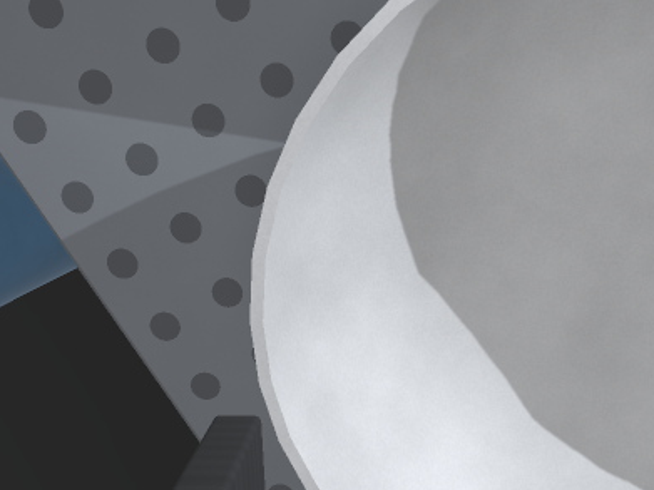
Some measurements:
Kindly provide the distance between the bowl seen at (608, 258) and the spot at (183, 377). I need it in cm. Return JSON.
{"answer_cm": 13.8}
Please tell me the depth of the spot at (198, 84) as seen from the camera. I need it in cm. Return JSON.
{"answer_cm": 19.0}
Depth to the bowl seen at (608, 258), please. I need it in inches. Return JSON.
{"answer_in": 7.2}
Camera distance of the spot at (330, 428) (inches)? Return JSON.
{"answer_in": 6.7}
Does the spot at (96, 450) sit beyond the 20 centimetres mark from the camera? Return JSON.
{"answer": true}
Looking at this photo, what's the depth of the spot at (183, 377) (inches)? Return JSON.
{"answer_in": 8.3}
